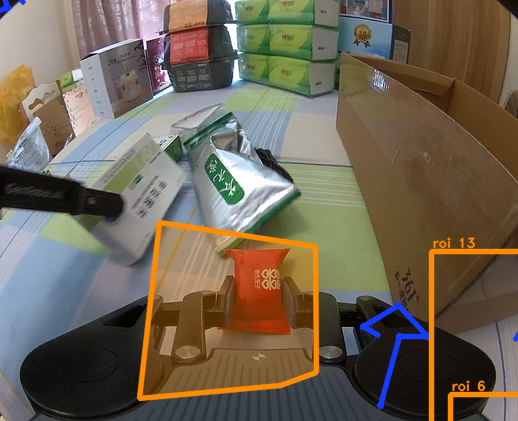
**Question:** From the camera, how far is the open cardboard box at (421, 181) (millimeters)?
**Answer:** 118 mm

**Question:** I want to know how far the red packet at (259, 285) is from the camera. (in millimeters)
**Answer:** 132 mm

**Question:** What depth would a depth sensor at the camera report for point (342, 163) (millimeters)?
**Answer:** 287 mm

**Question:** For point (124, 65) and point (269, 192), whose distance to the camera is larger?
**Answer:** Point (124, 65)

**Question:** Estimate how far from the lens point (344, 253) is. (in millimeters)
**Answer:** 192 mm

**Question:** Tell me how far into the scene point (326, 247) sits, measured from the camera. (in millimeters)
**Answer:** 198 mm

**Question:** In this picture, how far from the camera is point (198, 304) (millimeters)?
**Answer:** 85 mm

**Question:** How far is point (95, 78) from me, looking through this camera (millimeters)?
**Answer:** 409 mm

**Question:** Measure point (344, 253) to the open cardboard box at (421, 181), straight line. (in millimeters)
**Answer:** 93 mm

